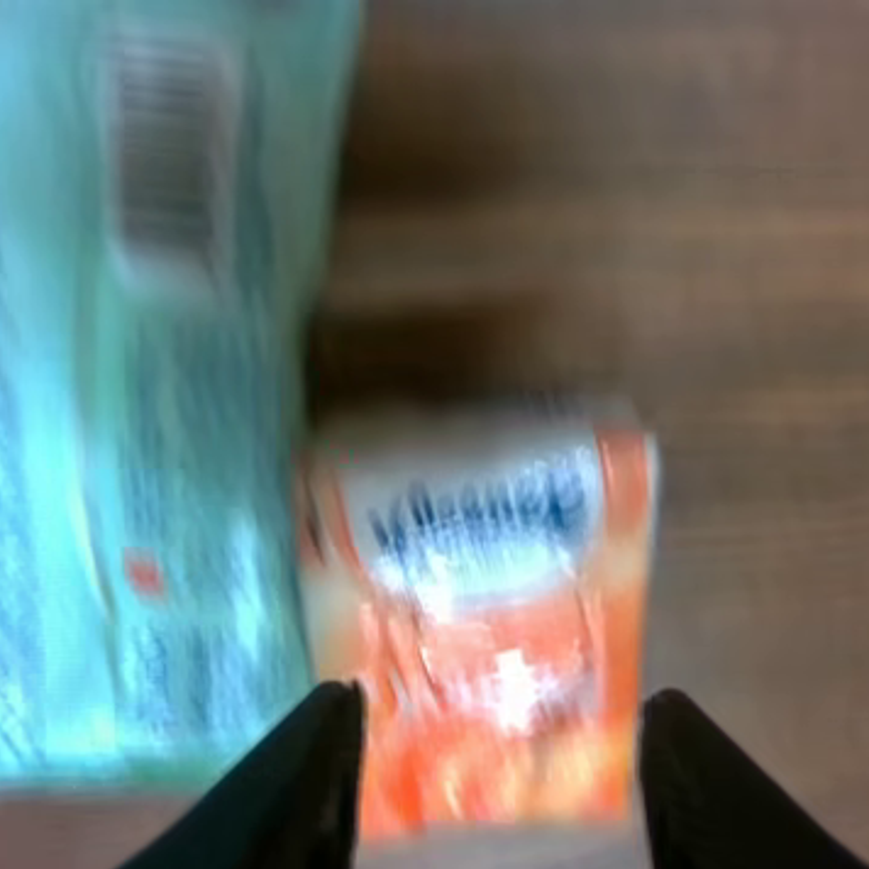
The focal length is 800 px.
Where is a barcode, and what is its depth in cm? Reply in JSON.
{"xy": [169, 72], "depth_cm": 9.2}
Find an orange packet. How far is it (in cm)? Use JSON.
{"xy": [479, 513], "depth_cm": 10.5}
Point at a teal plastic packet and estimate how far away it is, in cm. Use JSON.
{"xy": [35, 169], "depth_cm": 9.4}
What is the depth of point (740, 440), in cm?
14.3
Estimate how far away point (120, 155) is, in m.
0.094
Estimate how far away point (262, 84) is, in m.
0.094
